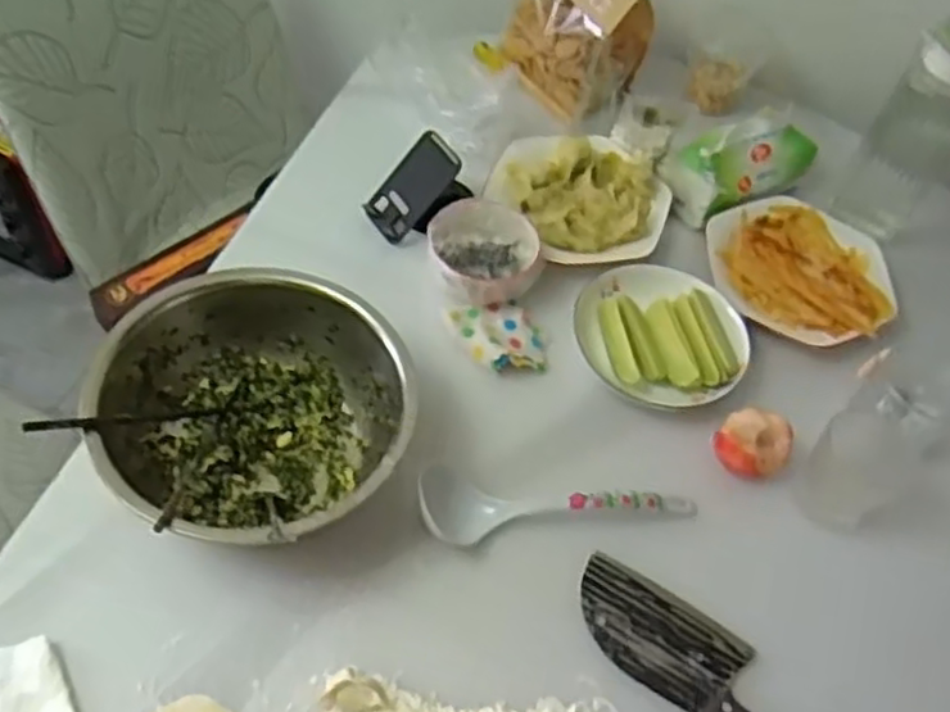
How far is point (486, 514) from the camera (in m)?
0.744
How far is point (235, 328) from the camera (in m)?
0.698
